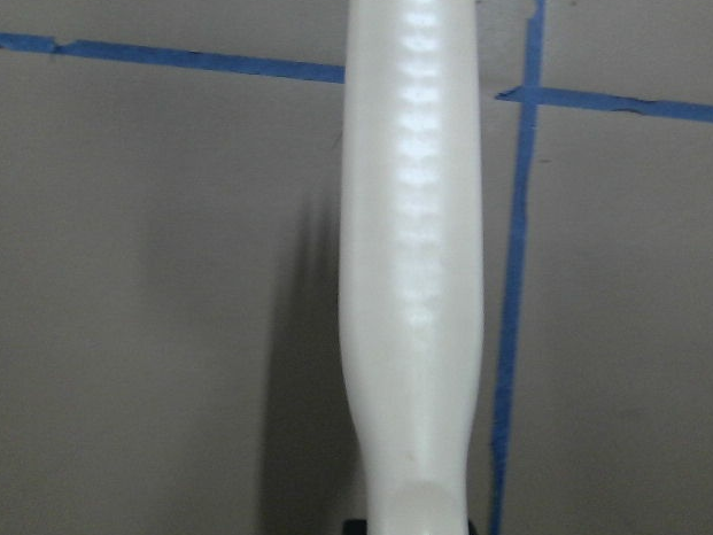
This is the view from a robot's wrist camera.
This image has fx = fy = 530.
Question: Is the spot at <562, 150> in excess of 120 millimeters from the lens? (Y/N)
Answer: Y

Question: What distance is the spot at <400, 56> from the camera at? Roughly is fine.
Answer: Approx. 139 millimeters

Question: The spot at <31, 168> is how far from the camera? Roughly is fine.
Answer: Approx. 297 millimeters

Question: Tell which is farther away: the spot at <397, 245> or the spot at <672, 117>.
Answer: The spot at <672, 117>

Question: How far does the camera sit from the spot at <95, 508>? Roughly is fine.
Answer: Approx. 281 millimeters

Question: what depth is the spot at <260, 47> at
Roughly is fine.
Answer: Approx. 304 millimeters

